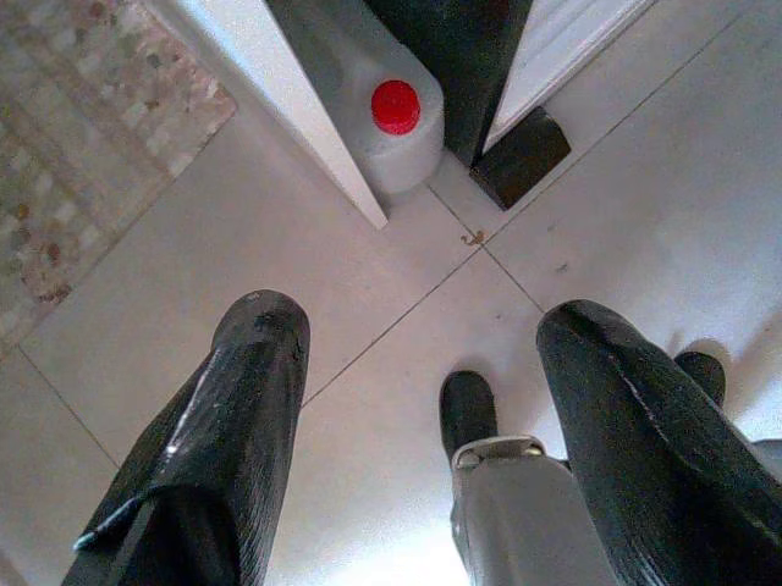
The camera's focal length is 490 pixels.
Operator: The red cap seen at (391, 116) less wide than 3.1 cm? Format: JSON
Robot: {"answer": false}
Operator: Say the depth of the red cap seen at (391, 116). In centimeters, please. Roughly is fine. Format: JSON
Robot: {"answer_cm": 44}
